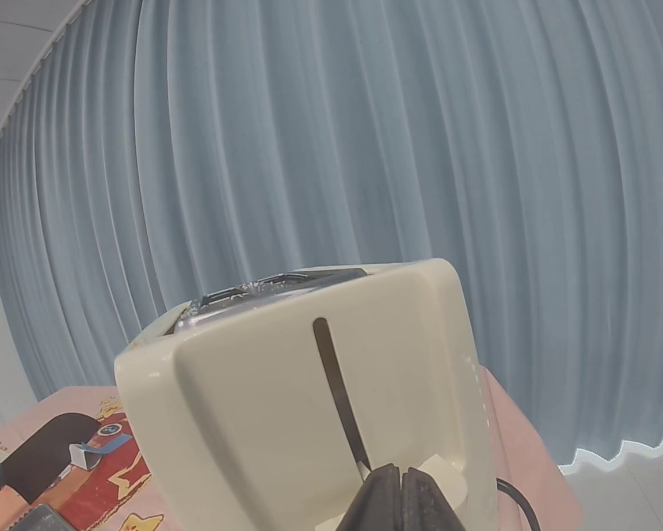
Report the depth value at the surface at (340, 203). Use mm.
853 mm
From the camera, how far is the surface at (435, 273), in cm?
9.7 cm
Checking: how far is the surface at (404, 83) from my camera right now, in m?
0.750 m
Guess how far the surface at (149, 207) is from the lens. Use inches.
44.0 in
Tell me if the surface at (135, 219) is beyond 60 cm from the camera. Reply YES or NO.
YES
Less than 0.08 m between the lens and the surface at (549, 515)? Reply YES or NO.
NO
